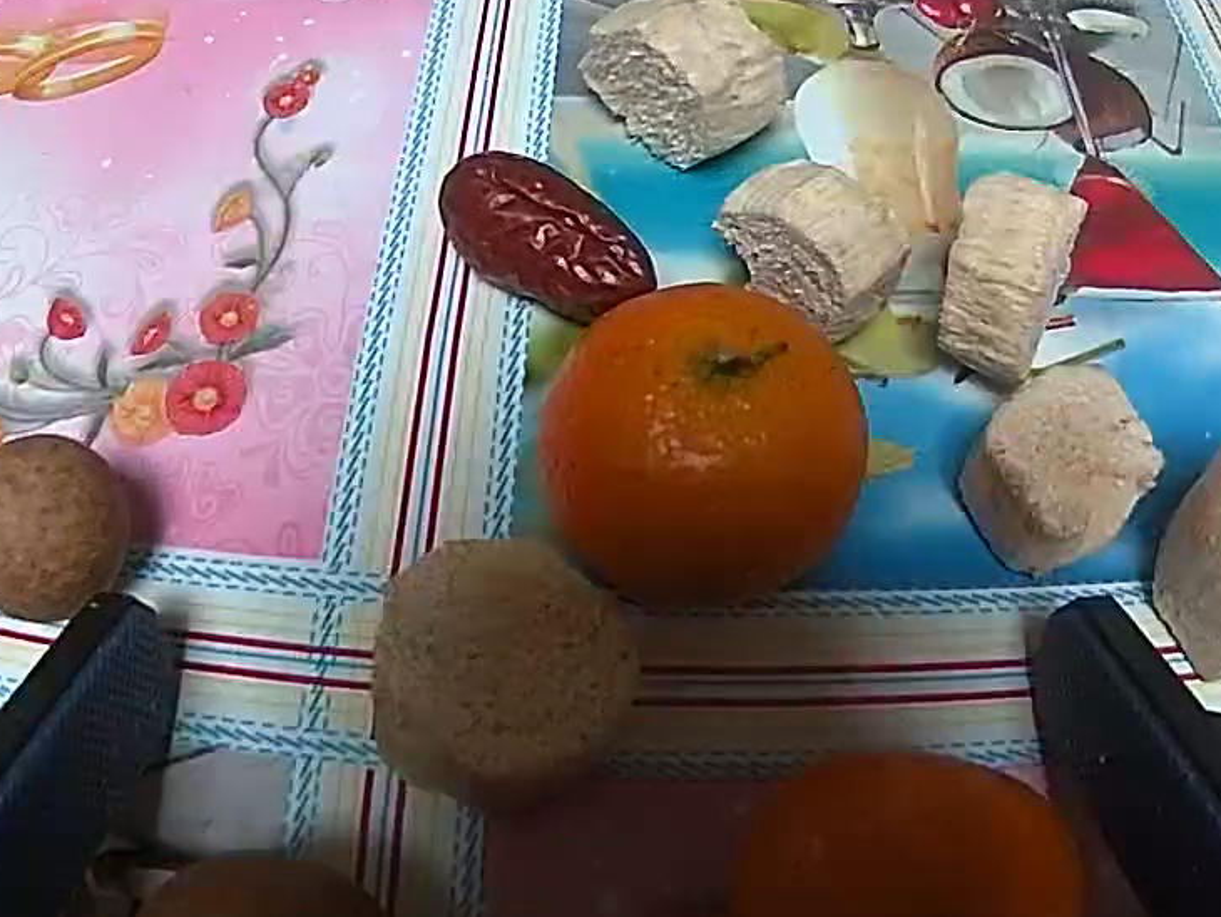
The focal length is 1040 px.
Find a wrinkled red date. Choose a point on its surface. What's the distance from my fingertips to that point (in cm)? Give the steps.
Where the fingertips would meet: at (604, 575), depth ≈ 13.1 cm
Wrinkled red date: at (537, 235), depth ≈ 13.5 cm
Ahead = object depth − fingertip depth = 13.5 − 13.1 = 0.4 cm
Right of the fingertips ≈ -0.9 cm
Down from the fingertips ≈ -4.4 cm
Straight-line distance = √(ahead² + right² + down²) = √(0.4² + (-0.9)² + (-4.4)²) = 4.5 cm
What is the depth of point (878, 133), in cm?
16.4
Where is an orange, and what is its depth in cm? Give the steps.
Pixel: (705, 430)
Opposite edges: (541, 470), (864, 416)
Size in the image = √((864 − 541)² + (470 − 416)²) = 327 px
Actual size ≈ 3.4 cm
Depth = focal length × actual size / size in the image = 1040 × 3.4 / 327 = 10.8 cm
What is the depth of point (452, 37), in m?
0.176
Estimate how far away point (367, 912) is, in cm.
8.3
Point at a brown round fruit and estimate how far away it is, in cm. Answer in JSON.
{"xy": [45, 529], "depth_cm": 10.4}
